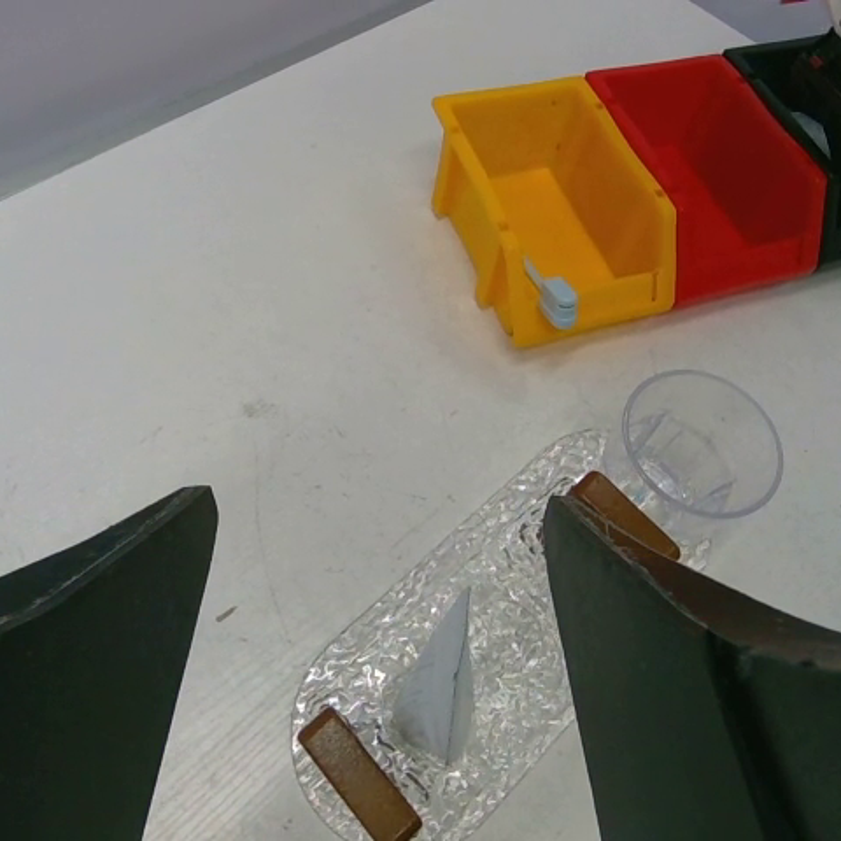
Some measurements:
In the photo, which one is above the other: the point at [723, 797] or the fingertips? The fingertips.
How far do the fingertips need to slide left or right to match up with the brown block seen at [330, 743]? 2.3 centimeters left.
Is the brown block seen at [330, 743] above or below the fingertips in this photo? Below.
